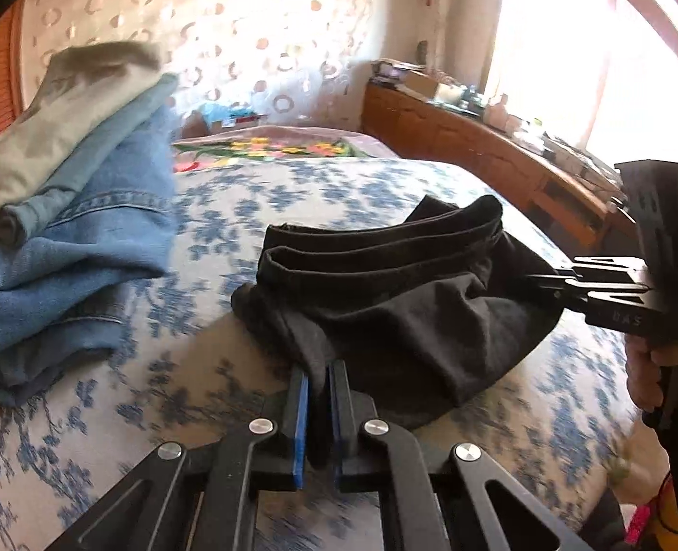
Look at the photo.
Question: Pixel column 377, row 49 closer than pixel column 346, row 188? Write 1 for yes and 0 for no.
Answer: 0

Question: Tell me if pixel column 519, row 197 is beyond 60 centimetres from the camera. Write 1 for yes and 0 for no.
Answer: 1

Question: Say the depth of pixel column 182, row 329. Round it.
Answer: 16 centimetres

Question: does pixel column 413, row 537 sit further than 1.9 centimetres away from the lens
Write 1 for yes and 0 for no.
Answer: 1

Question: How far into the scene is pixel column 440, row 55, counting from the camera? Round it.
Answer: 161 centimetres

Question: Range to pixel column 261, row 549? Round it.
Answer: 9 centimetres

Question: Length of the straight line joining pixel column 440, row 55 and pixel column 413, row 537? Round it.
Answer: 238 centimetres

